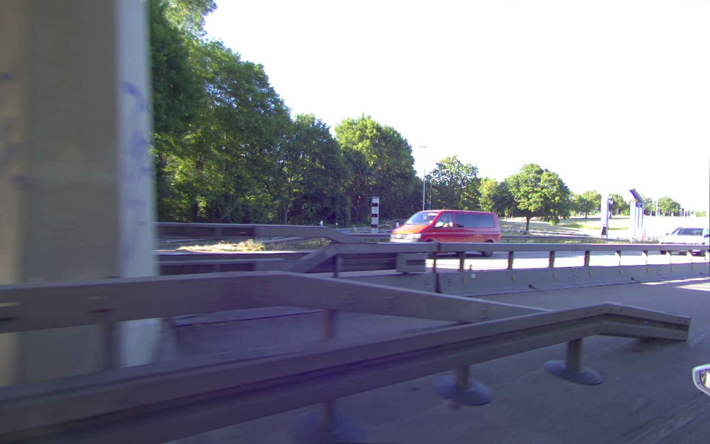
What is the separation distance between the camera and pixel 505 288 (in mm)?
7156

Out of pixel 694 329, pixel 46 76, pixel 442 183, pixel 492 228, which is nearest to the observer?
pixel 46 76

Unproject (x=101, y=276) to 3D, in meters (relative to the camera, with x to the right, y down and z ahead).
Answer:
(-1.88, 0.37, 2.67)

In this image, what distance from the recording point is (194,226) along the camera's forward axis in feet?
15.3

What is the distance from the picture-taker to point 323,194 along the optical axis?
131 feet

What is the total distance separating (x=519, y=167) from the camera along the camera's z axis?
75299 mm

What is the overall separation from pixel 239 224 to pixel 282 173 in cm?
2889

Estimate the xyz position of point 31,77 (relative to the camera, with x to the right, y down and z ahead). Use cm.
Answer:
(-217, -94, 243)

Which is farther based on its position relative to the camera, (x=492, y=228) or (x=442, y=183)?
(x=442, y=183)

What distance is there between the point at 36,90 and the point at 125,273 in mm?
1338

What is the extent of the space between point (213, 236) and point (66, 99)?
2506mm

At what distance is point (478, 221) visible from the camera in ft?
51.7

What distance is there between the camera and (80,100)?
258cm

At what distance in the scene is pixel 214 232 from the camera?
15.3ft

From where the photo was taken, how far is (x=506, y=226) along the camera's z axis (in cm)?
1646

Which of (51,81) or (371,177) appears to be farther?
(371,177)

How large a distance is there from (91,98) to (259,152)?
27898 millimetres

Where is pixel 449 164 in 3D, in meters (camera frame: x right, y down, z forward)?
(17.99, -11.27, 70.97)

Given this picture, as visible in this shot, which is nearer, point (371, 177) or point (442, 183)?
point (371, 177)

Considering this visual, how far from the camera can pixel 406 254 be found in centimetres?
608

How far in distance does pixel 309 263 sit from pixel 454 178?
2650 inches

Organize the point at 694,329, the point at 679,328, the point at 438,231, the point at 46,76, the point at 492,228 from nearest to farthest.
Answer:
1. the point at 46,76
2. the point at 679,328
3. the point at 694,329
4. the point at 438,231
5. the point at 492,228

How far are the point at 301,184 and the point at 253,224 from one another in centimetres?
3123
